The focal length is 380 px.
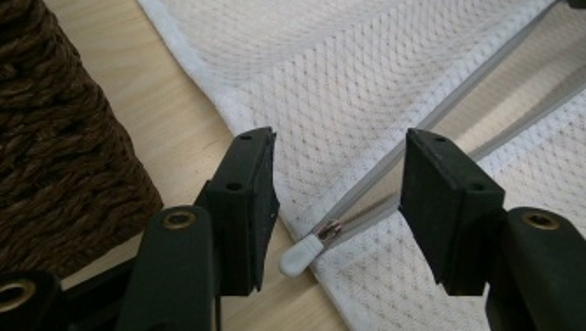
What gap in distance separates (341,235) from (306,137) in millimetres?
53

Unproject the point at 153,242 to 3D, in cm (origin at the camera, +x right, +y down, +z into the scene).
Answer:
(-2.5, 1.4, 7.0)

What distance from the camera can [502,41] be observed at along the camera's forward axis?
20.6 cm

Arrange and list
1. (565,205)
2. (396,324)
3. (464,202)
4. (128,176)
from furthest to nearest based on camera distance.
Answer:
(565,205) > (396,324) > (128,176) > (464,202)

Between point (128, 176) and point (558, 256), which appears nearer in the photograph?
point (558, 256)

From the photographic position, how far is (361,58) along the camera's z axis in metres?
0.218

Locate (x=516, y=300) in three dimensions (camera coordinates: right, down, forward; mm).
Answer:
(43, 26, 70)

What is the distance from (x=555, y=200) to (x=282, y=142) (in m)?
0.146

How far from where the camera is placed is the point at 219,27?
0.220m

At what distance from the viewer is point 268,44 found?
218mm

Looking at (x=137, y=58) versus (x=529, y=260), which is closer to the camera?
(x=529, y=260)

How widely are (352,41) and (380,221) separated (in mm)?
111

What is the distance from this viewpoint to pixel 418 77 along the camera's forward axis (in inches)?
8.29

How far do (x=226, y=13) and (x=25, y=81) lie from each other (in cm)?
16.3

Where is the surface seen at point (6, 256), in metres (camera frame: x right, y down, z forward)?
(-0.088, 0.028, 0.122)

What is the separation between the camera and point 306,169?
18.7 centimetres

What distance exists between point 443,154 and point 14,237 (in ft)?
0.410

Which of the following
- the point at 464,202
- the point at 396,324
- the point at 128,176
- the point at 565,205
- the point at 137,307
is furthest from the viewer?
the point at 565,205

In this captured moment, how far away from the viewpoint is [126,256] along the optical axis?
0.162m

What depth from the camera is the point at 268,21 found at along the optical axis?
0.225 m

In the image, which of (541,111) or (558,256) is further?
(541,111)

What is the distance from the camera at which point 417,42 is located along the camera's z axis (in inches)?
8.84

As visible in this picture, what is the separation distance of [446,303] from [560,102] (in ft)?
0.484
